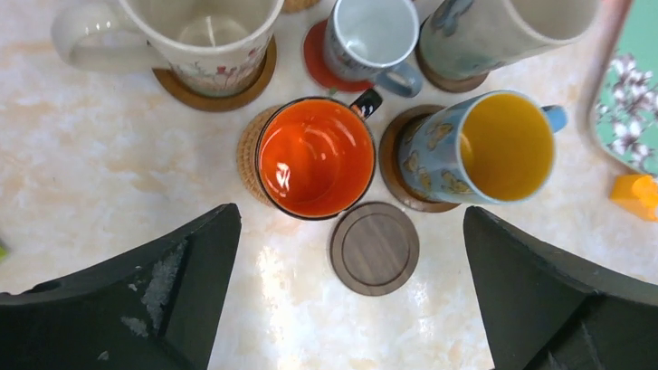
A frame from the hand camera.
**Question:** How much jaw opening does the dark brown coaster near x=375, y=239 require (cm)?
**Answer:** 9 cm

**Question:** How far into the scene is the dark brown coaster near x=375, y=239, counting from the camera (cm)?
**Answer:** 38 cm

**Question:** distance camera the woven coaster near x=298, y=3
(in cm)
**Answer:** 37 cm

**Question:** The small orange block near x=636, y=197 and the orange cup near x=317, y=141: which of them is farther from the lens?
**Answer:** The small orange block

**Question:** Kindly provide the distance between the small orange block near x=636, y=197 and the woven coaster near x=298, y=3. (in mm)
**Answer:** 422 mm

